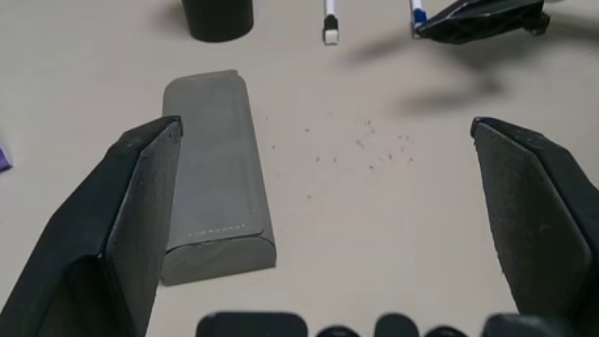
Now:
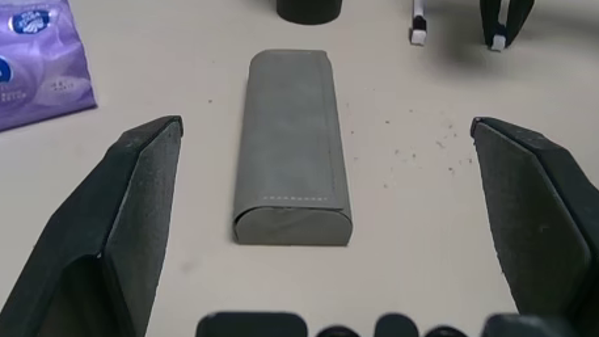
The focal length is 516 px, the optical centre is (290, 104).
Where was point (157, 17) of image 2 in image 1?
[69, 60]
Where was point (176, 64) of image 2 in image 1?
[91, 107]
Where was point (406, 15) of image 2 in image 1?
[321, 15]
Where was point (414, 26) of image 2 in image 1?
[326, 27]
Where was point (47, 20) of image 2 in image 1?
out of view
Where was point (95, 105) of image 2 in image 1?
[8, 166]
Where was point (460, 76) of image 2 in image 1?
[375, 70]
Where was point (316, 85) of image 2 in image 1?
[229, 108]
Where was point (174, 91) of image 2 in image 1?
[91, 135]
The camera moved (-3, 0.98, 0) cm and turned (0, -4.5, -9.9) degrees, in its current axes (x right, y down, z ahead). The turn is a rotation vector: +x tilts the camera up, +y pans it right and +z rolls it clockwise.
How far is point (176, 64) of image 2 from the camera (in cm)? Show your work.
Match in image 1: (91, 107)
Lens distortion: small
Corrected for the turn = (91, 107) rotated by (0, 4.5, 9.9) degrees = (138, 77)
Shift in x = 138 - 176 = -38 px
Pixels from centre = 138 - 290 = -152 px
Depth = (focal length · move right - pixels from centre · move ahead) / shift = (516 · (-3) - (-152) · 0) / (-38) = (-1548 - 0) / (-38) = -1548 / (-38) = 40.7 cm
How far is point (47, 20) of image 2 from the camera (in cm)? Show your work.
Match in image 1: out of view, so can't triangulate
Depth by eye ≈ 32.0 cm
